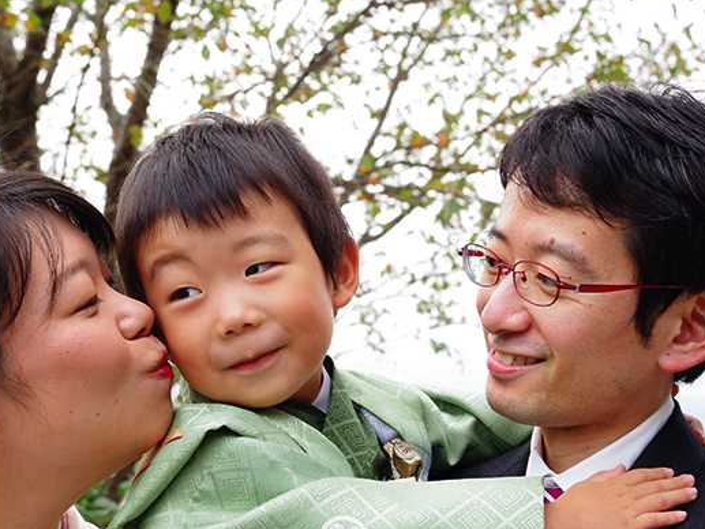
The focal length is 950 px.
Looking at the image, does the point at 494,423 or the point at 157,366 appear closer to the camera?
the point at 157,366

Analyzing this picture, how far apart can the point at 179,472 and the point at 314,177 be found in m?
0.83

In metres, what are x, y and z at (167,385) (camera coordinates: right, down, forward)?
(-0.43, 0.28, 2.16)

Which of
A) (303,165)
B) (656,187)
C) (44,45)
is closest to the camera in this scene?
(656,187)

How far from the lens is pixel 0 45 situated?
5.30 metres

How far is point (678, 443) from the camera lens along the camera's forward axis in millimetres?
2079

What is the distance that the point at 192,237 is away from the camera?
7.14 ft

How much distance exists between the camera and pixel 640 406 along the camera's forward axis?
2.13 metres

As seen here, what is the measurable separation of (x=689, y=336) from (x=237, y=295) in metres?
1.00

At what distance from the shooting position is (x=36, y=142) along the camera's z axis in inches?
213

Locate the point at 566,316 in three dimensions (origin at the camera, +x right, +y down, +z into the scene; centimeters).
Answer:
(45, 11, 201)

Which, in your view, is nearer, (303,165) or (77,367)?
(77,367)

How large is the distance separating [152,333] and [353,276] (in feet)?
1.92

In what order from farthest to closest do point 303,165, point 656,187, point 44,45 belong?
point 44,45
point 303,165
point 656,187

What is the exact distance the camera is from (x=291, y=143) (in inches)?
95.9

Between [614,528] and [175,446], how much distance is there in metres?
0.91

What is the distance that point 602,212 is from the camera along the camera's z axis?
202 centimetres

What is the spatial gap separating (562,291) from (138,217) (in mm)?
1003

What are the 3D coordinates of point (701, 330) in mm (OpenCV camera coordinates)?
(751, 144, 2086)

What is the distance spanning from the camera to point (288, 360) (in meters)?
2.19

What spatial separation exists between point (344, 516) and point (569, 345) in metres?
0.60

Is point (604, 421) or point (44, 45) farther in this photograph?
point (44, 45)

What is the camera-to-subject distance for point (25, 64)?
5336 mm
